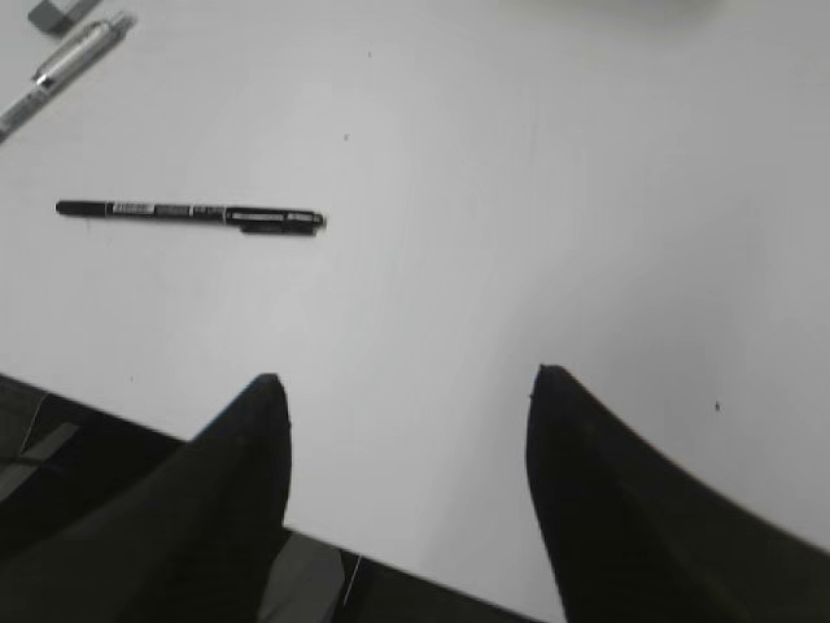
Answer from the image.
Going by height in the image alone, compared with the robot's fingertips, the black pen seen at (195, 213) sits higher.
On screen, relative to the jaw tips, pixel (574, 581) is lower.
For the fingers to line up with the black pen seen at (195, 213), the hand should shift 0.107 meters left.
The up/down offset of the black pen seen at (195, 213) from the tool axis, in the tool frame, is 0.028 meters down.
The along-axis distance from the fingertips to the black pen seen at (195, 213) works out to 0.217 meters.
